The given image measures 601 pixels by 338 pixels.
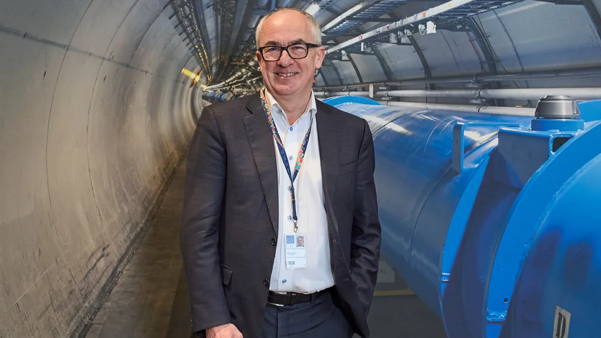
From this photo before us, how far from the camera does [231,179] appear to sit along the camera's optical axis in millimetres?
1850

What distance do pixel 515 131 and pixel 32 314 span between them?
2.80 m

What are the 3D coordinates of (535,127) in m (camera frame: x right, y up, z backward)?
(0.84, 0.15, -2.22)

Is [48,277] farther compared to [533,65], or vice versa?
[533,65]

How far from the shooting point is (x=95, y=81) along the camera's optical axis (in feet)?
17.6

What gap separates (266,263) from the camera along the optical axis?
183 cm

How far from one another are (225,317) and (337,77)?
64.1 ft

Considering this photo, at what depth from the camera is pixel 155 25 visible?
7212 mm

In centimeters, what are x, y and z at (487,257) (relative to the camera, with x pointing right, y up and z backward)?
(70, -33, -232)

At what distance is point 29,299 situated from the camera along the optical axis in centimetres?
346

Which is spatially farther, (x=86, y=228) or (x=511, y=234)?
(x=86, y=228)

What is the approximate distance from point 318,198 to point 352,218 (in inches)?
6.4

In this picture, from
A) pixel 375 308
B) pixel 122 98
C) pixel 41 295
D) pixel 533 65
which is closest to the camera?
pixel 41 295

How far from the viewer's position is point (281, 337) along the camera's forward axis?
1.88 m

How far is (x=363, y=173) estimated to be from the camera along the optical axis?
2.06 meters

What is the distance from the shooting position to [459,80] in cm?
1034

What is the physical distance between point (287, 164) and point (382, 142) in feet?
7.53

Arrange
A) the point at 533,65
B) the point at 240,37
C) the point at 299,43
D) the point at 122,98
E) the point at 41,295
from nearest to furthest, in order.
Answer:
the point at 299,43
the point at 41,295
the point at 122,98
the point at 533,65
the point at 240,37

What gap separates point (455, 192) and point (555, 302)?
35.3 inches

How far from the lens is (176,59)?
36.9 ft

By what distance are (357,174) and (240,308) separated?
58cm

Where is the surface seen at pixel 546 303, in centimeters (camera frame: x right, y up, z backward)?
(74, -41, -187)

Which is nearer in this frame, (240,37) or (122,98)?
(122,98)
